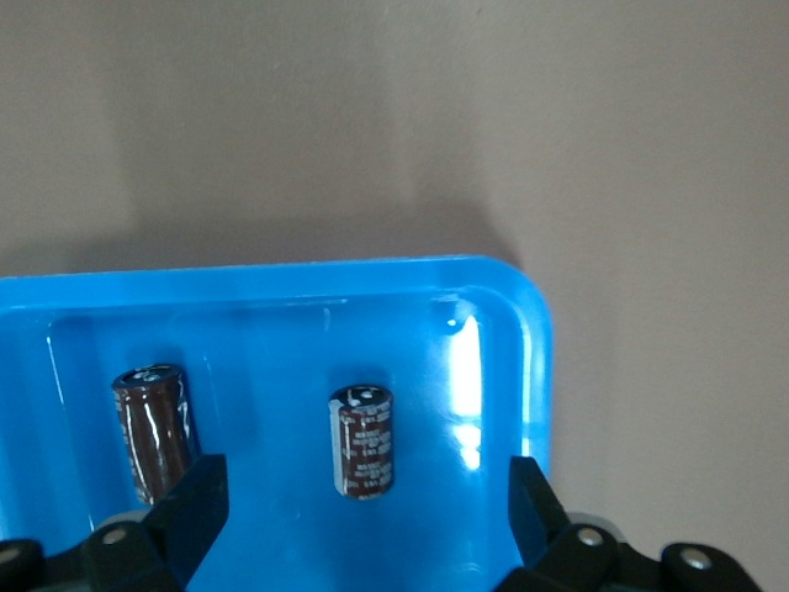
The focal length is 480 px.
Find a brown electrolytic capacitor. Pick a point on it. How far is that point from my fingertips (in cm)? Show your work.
Where the fingertips would meet: pixel (368, 482), depth ~ 16.4 cm
Brown electrolytic capacitor: pixel (360, 407), depth ~ 21.3 cm
Ahead = object depth - fingertip depth = 21.3 - 16.4 = 4.9 cm
Right of the fingertips ~ -0.7 cm
Down from the fingertips ~ -1.5 cm
Straight-line distance = sqrt(ahead**2 + right**2 + down**2) = sqrt(4.9**2 + (-0.7)**2 + (-1.5)**2) = 5.2 cm
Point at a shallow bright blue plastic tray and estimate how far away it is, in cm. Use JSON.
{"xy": [450, 332], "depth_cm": 23.3}
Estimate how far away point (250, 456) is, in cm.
24.9
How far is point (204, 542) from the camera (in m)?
0.133
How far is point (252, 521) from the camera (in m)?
0.259
